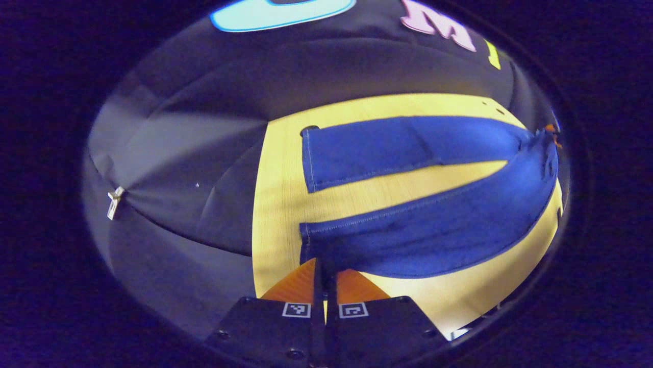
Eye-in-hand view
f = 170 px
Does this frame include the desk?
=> Yes
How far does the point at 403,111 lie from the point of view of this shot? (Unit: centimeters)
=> About 37.9 centimetres
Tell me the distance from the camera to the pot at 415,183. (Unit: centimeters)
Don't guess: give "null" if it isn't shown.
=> null
